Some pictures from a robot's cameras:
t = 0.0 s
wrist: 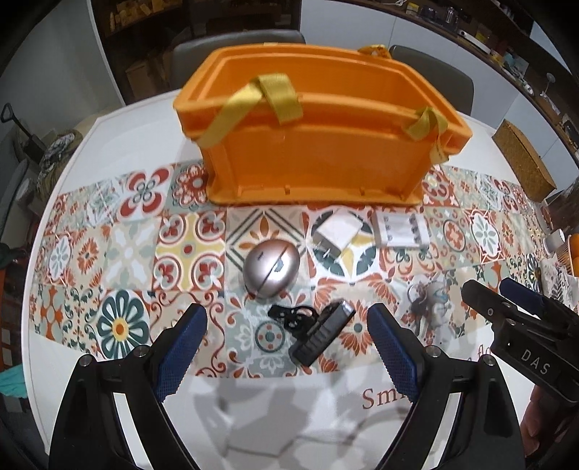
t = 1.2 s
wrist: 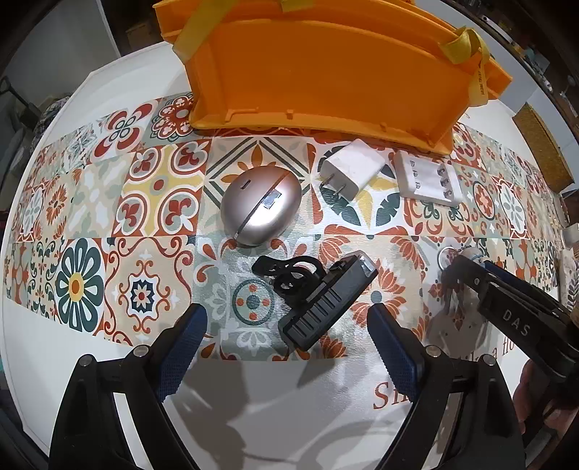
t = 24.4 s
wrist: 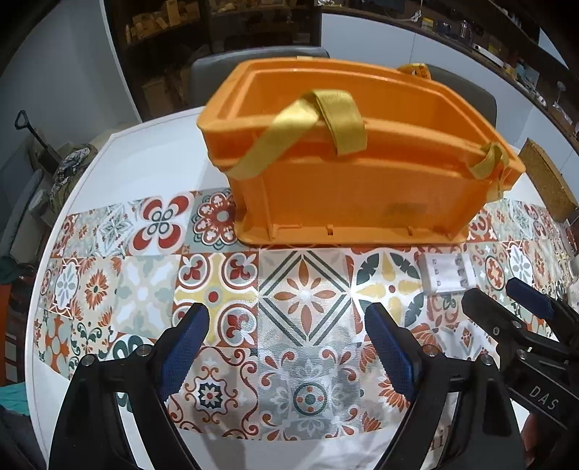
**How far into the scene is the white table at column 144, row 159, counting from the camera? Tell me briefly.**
About 13.5 inches from the camera.

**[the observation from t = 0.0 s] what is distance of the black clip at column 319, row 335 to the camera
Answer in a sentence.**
It's 7.2 inches away.

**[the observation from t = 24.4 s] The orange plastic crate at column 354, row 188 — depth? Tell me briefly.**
Depth: 6.6 inches.

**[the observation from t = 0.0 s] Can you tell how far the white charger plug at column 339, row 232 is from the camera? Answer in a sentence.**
The white charger plug at column 339, row 232 sits about 9.2 inches away.

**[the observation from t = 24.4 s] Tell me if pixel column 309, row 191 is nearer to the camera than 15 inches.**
Yes

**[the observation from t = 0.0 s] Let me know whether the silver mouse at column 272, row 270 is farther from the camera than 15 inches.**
No

